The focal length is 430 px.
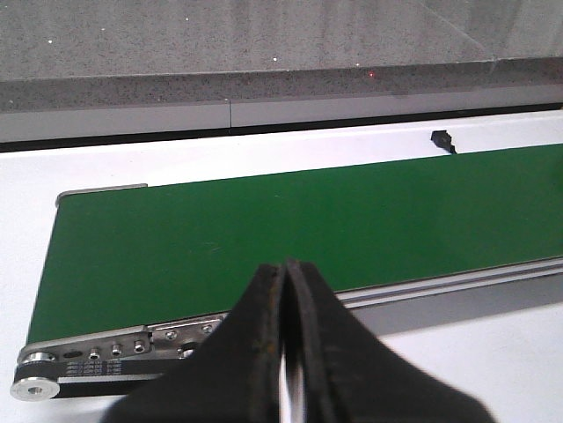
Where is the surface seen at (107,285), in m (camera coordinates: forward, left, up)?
(0.321, 0.129, -0.069)

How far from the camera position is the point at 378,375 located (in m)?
0.07

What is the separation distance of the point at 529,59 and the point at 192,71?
47.9 cm

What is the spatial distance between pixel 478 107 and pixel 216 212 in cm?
50.1

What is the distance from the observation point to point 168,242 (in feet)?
1.17

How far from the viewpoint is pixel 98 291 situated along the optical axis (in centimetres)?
31.7

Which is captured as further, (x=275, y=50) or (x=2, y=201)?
(x=275, y=50)

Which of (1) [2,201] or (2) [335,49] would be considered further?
(2) [335,49]

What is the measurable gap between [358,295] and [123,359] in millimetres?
173

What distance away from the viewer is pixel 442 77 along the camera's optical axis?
620mm

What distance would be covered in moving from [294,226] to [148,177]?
232 mm

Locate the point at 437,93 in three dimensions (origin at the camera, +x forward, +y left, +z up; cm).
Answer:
(65.1, -23.3, 14.7)

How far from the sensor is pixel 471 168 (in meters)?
0.45

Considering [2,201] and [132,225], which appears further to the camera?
[2,201]

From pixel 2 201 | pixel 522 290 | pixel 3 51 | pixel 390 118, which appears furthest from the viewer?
pixel 390 118

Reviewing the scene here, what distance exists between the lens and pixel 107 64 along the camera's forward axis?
1.761 ft

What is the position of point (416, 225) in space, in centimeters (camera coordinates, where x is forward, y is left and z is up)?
(38.5, -12.0, -3.0)

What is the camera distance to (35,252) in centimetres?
42.7

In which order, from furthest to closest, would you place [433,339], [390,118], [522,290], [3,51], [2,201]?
[390,118], [3,51], [2,201], [522,290], [433,339]

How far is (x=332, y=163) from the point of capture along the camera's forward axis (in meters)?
0.56

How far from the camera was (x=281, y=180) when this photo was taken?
0.42 meters

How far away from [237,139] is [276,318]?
521 millimetres

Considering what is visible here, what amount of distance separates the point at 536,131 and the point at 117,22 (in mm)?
625
